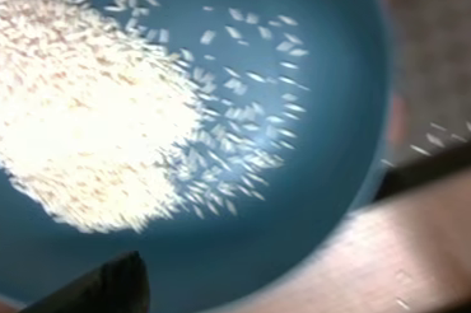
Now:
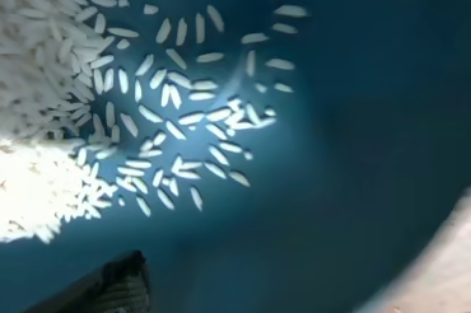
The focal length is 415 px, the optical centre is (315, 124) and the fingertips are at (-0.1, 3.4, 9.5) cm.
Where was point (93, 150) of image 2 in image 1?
[176, 173]
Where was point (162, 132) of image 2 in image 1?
[216, 165]
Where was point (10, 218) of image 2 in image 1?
[121, 213]
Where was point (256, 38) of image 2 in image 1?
[274, 119]
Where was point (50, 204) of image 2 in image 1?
[146, 207]
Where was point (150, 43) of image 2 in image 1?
[221, 117]
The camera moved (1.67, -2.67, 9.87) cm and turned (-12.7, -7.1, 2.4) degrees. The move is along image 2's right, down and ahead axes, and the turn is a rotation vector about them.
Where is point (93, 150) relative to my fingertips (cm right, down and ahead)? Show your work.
Match in image 1: (176, 173)
Lens distortion: small
Without the rotation = (176, 173) rotated by (12.7, 7.1, -2.4) degrees = (232, 85)
Parallax in x = 232 − 93 = 139 px
Pixels from centre = 232 − 315 = -83 px
Depth = (focal length × move right − pixels from centre × move ahead) ÷ parallax = (415 × 1.67 − (-83) × 9.87) ÷ 139 = (693.05 − (-819.21)) ÷ 139 = 1512.26 ÷ 139 = 10.9 cm
Right of the camera = (x − centre x) × depth ÷ focal length = (93 − 315) × 10.9 ÷ 415 = -5.8 cm
Down from the camera = (y − centre y) × depth ÷ focal length = (150 − 124) × 10.9 ÷ 415 = 0.7 cm
Offset = (right, down, depth) − fingertips = (-5.8, 0.7, 10.9) − (-0.1, 3.4, 9.5) = (-5.7, -2.7, 1.4) cm
Is that point where the fingertips would close? no
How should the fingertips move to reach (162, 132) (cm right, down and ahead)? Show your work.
Match in image 1: (216, 165)
Lens distortion: small
Without the rotation = (216, 165) rotated by (12.7, 7.1, -2.4) degrees = (269, 76)
Parallax in x = 269 − 162 = 107 px
Pixels from centre = 269 − 315 = -46 px
Depth = (focal length × move right − pixels from centre × move ahead) ÷ parallax = (415 × 1.67 − (-46) × 9.87) ÷ 107 = (693.05 − (-454.02)) ÷ 107 = 1147.07 ÷ 107 = 10.7 cm
Right of the camera = (x − centre x) × depth ÷ focal length = (162 − 315) × 10.7 ÷ 415 = -3.9 cm
Down from the camera = (y − centre y) × depth ÷ focal length = (132 − 124) × 10.7 ÷ 415 = 0.2 cm
Offset = (right, down, depth) − fingertips = (-3.9, 0.2, 10.7) − (-0.1, 3.4, 9.5) = (-3.8, -3.2, 1.2) cm
Is that point where the fingertips would close? no
